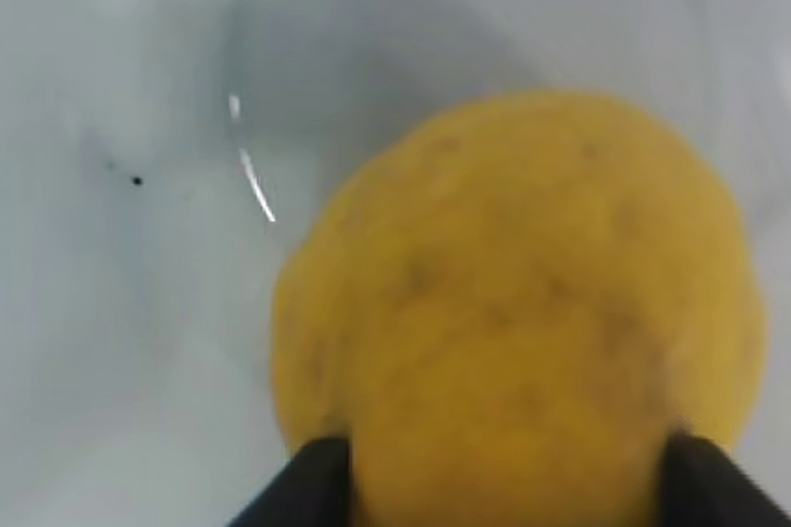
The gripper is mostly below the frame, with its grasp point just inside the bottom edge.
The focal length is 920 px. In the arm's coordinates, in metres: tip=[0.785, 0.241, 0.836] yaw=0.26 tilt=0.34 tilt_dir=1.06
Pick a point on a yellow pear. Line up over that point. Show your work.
Yellow pear: pixel (520, 389)
Going straight down, the gripper lands at: (509, 506)
Error right in the picture ≈ -0.004 m
Error up in the picture ≈ 0.020 m
Picture right, in the arm's axes = (cos(yaw), sin(yaw)) = (cos(0.26), sin(0.26)) = (0.966, 0.257)
Picture up, in the arm's axes = (-sin(yaw), cos(yaw)) = (-0.257, 0.966)
Move = error right × picture right + error up × picture up = -0.004 × (0.966, 0.257) + 0.020 × (-0.257, 0.966) = (-0.009, 0.018) m
New position = tip + move = (0.785, 0.241) + (-0.009, 0.018) = (0.776, 0.259) m
Length of the move = √((-0.009)² + 0.018²) = 0.02012 m
Lined up before the move (within 0.02 m)? 0.02012 ≥ 0.02, so no
